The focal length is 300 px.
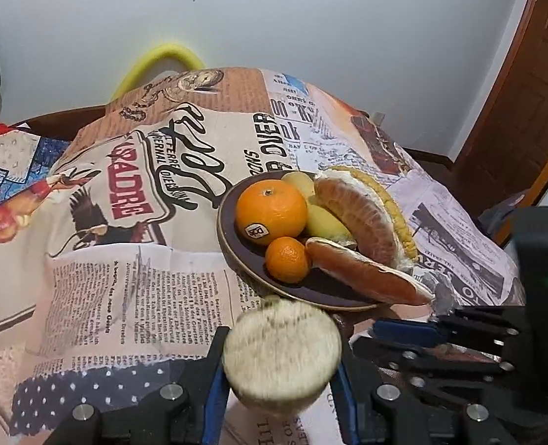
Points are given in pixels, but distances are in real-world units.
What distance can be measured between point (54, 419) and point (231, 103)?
20.73 inches

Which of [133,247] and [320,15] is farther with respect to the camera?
[320,15]

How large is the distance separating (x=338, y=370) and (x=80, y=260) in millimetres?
216

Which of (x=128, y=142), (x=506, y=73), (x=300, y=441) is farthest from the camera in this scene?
(x=506, y=73)

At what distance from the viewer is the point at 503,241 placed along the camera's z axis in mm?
1167

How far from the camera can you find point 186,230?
0.847 ft

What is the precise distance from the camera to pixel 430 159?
2.17m

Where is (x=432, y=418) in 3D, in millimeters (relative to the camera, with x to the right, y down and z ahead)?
(44, 52, 62)

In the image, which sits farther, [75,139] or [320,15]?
[320,15]

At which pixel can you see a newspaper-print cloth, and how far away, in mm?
(84,285), 196 mm

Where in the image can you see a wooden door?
[547, 74]

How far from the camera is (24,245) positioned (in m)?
0.22

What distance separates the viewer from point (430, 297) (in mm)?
191

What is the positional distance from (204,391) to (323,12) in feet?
5.35

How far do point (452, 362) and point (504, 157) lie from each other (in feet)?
7.34

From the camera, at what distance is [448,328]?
0.18m

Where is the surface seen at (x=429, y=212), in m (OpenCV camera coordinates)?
(0.228, -0.019, 0.404)

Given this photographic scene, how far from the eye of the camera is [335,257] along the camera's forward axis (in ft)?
0.72

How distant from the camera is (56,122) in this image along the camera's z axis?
0.67m
